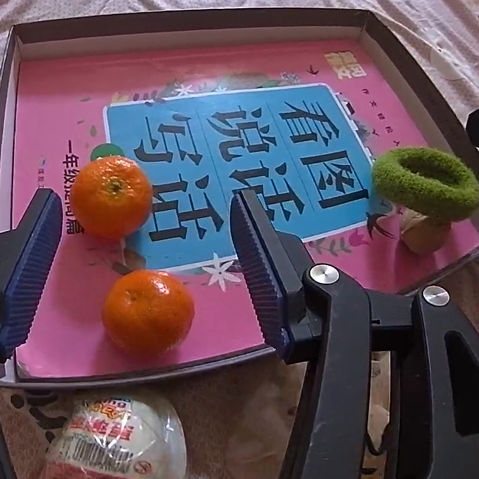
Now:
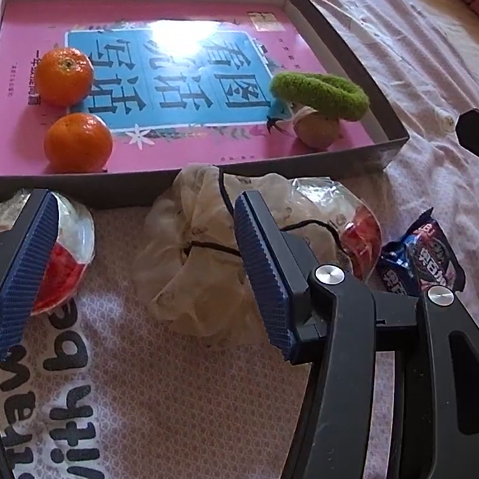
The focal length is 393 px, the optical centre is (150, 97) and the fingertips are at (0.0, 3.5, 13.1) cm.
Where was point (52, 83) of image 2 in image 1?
[97, 215]
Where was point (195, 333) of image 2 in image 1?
out of view
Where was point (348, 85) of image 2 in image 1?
[457, 168]
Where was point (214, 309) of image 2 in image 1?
out of view
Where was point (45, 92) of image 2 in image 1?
[89, 225]
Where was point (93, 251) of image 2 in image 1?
[186, 463]
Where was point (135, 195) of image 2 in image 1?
[226, 371]
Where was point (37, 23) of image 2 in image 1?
[65, 95]
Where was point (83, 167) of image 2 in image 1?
[159, 354]
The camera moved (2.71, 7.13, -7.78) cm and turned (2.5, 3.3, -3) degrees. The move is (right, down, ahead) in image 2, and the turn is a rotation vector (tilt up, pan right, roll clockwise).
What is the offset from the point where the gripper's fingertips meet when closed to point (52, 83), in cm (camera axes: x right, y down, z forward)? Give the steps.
In image 1: (97, 215)
Lens distortion: small
Without the rotation = (97, 215) rotated by (-2.5, -3.3, 3) degrees = (66, 232)
Parallax in y = 232 - 83 = 149 px
Pixels from centre = 232 - 97 = 135 px
Depth = (focal length × move down - pixels from centre × move ahead) / parallax = (393 × 7.13 - 135 × (-7.78)) / 149 = (2802.09 - (-1050.3)) / 149 = 3852.39 / 149 = 25.9 cm
Right of the camera ≈ -6.6 cm
Down from the camera ≈ -0.9 cm
Offset = (right, down, depth) - fingertips = (-6.6, -0.9, 25.9) - (0.0, 3.5, 13.1) = (-6.6, -4.4, 12.8) cm
Would closing now pinch that exact spot? no
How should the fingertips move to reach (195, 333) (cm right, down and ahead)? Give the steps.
In image 1: out of view, so can't triangulate
Depth by eye ≈ 14.5 cm
Right of the camera ≈ 1.9 cm
Down from the camera ≈ 10.1 cm
Offset = (right, down, depth) - fingertips = (1.9, 10.1, 14.5) - (0.0, 3.5, 13.1) = (1.9, 6.6, 1.4) cm
Would closing now pinch that exact spot? no
